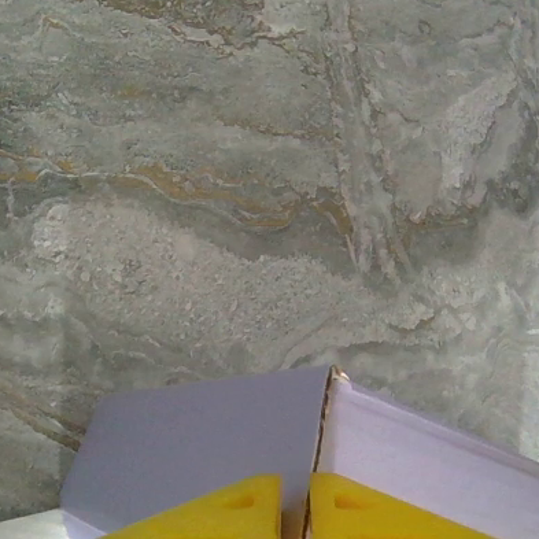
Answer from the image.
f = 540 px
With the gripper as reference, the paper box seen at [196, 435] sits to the left.
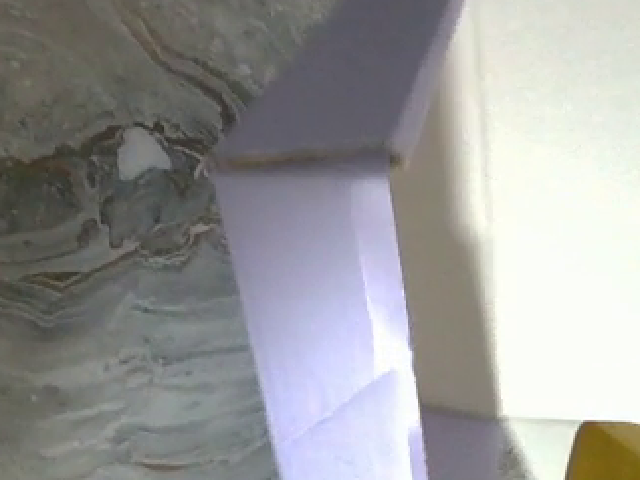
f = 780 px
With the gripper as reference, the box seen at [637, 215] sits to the right.
